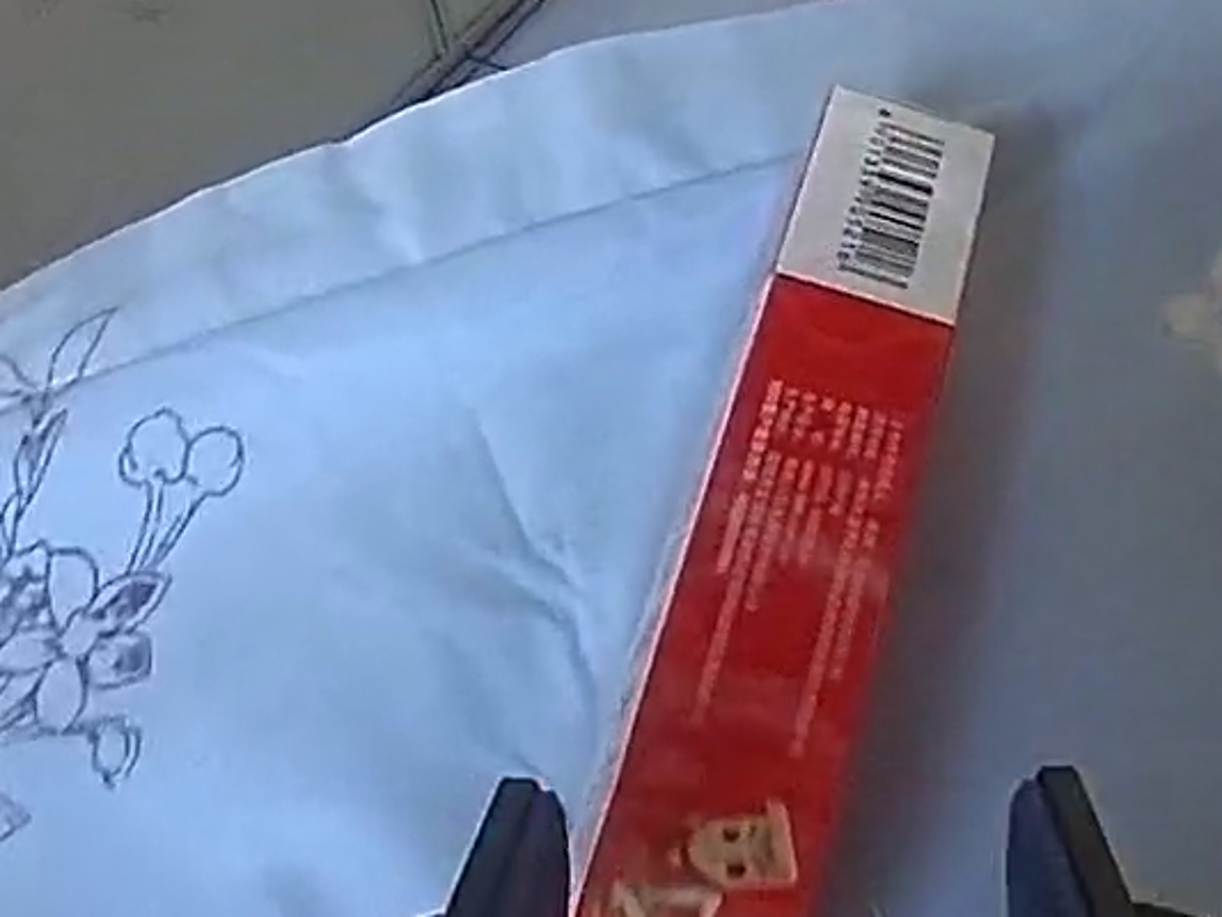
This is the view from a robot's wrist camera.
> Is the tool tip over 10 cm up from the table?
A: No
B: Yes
A
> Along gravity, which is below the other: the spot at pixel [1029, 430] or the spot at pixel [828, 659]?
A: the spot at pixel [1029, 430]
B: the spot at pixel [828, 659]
A
